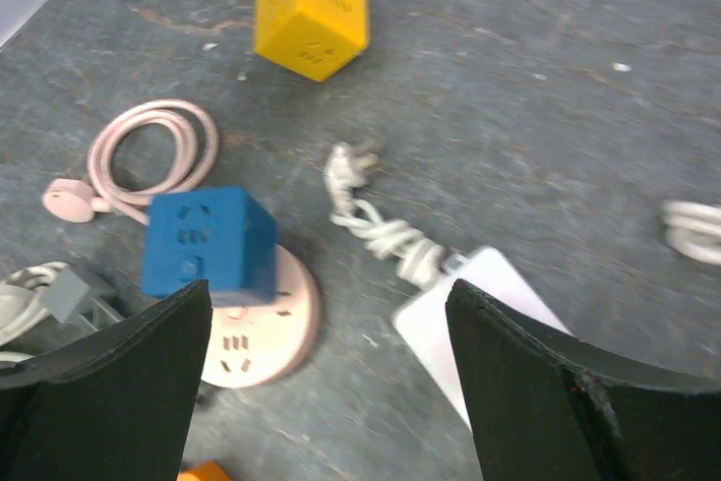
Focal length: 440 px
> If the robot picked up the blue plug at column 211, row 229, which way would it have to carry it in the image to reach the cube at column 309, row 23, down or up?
up
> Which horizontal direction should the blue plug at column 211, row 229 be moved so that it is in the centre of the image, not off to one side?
right
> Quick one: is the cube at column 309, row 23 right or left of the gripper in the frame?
left
